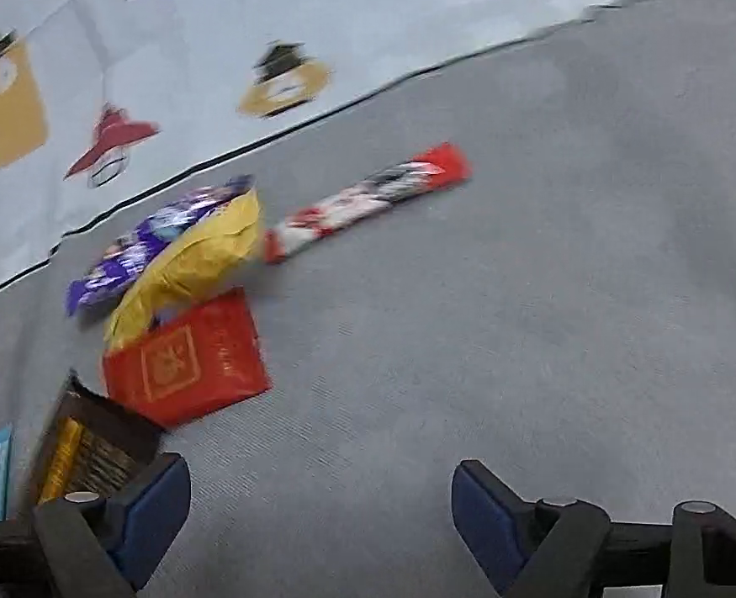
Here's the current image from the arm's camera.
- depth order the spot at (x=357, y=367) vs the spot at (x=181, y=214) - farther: The spot at (x=181, y=214).
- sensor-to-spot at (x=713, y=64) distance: 0.265 m.
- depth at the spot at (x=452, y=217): 0.268 m.
